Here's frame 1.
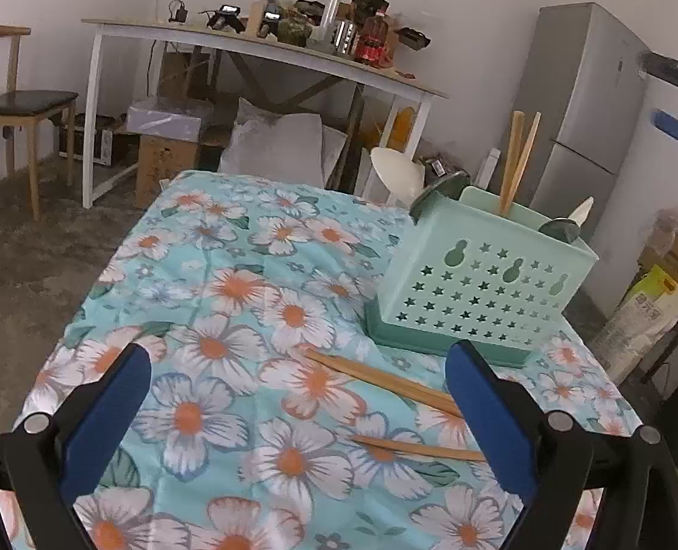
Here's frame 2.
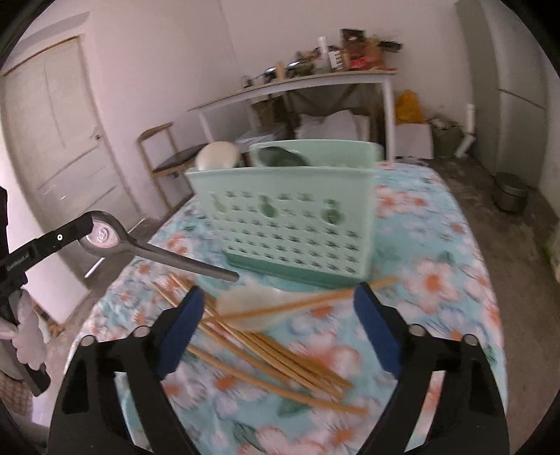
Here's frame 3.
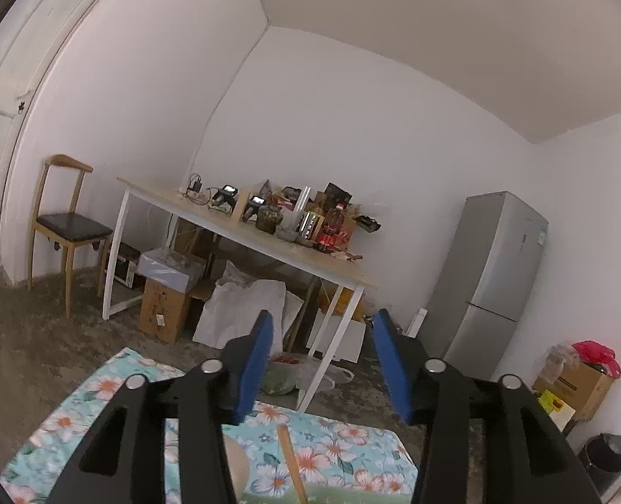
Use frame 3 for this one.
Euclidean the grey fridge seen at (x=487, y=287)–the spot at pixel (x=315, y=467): 1816mm
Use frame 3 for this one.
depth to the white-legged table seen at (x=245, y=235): 964mm
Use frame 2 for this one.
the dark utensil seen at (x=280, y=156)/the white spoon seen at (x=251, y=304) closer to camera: the dark utensil
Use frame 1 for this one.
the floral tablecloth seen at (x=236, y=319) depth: 258mm
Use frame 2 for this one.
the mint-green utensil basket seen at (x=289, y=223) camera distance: 190mm
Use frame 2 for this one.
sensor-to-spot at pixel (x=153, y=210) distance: 1591mm
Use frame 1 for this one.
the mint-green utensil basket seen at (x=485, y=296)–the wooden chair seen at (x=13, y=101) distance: 1475mm
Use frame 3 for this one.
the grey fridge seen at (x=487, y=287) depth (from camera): 1591mm
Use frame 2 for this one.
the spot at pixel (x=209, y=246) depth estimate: 306mm
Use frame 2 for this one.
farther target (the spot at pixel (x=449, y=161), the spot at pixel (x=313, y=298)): the spot at pixel (x=449, y=161)
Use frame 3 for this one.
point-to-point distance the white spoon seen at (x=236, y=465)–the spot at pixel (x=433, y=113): 2753mm
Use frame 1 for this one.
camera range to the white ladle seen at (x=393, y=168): 290mm
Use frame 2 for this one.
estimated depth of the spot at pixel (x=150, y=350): 60mm
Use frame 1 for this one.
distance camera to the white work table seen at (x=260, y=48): 919mm
